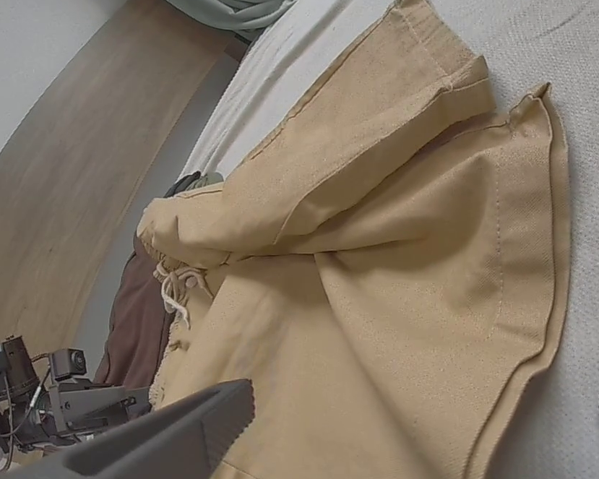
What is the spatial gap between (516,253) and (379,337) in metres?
0.063

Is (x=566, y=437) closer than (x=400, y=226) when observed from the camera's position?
Yes

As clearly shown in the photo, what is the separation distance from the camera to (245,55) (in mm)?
1284

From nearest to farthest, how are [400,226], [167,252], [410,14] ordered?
[400,226], [410,14], [167,252]

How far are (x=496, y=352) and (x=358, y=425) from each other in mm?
72

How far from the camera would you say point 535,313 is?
0.326 ft

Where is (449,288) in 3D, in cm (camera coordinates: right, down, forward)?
(5.5, 1.9, 13.2)

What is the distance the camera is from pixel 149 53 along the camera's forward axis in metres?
1.186

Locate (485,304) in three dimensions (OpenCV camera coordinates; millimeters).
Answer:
(62, 24, 117)

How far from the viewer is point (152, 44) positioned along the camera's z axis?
1.193m

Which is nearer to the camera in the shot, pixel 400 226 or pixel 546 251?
pixel 546 251

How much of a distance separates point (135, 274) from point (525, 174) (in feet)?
1.980

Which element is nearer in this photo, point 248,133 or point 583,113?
point 583,113

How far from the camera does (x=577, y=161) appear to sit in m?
0.101

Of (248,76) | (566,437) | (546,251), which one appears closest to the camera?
(566,437)

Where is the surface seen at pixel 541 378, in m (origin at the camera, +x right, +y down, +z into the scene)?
(0.068, 0.043, 0.092)

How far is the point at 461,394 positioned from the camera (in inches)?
4.15

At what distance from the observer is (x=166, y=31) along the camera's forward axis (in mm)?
1224

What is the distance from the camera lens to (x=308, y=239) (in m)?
0.200

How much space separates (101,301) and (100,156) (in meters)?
0.394

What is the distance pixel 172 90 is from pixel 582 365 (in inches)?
52.51

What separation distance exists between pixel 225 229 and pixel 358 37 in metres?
0.237

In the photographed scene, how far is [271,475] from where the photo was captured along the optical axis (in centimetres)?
18.7
